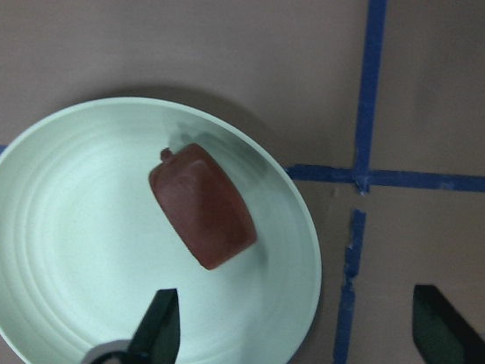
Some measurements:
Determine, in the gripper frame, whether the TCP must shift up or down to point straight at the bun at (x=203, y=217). up
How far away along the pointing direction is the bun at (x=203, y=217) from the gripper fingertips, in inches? about 1.9 inches
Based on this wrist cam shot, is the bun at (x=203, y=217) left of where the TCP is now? yes
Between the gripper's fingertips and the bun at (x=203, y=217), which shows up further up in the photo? the bun at (x=203, y=217)
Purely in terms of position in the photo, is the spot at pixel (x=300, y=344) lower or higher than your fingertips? lower
